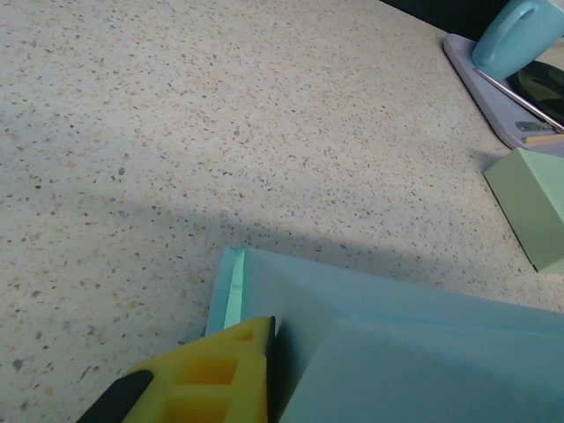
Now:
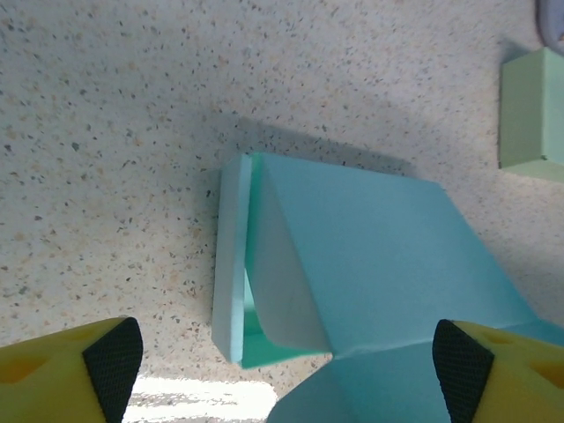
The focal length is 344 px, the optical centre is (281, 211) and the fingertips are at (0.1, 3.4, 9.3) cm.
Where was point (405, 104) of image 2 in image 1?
[406, 229]
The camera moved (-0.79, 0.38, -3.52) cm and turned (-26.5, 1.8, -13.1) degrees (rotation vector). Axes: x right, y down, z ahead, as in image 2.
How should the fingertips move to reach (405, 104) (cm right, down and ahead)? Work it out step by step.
Same point in image 1: (406, 229)
Lens distortion: small
Without the rotation = (406, 229) rotated by (26.5, -1.8, 13.1) degrees = (413, 94)
Parallax in y = 94 − 104 = -10 px
Pixels from centre = 94 − 211 = -117 px
Depth = (focal length × move down − pixels from centre × move ahead) ÷ parallax = (344 × 0.38 − (-117) × (-3.52)) ÷ (-10) = (130.72 − 411.84) ÷ (-10) = -281.12 ÷ (-10) = 28.1 cm
Right of the camera = (x − centre x) × depth ÷ focal length = (405 − 281) × 28.1 ÷ 344 = 10.1 cm
Down from the camera = (y − centre y) × depth ÷ focal length = (104 − 211) × 28.1 ÷ 344 = -8.7 cm
From the fingertips = (right, down, depth) − fingertips = (10.1, -8.7, 28.1) − (0.1, 3.4, 9.3) = (10.0, -12.1, 18.8) cm
If I closed now, would that point be between the fingertips? no
